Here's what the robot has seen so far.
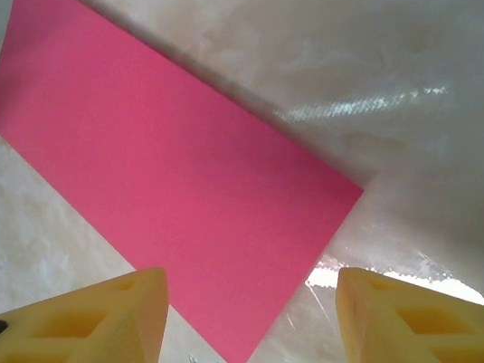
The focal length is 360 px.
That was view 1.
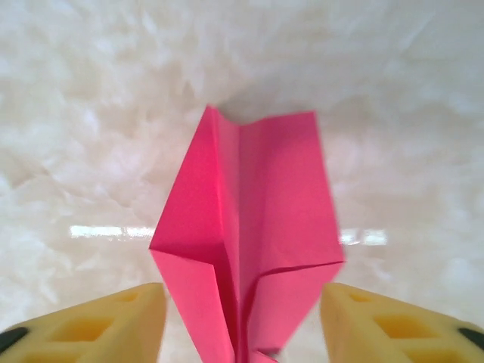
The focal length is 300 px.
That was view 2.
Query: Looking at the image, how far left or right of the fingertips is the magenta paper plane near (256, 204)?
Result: Right: 0.4 inches.
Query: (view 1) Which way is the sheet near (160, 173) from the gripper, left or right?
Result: Left.
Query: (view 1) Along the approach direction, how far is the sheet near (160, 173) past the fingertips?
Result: 2.7 inches.
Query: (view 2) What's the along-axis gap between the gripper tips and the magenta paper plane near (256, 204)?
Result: 4.1 inches.
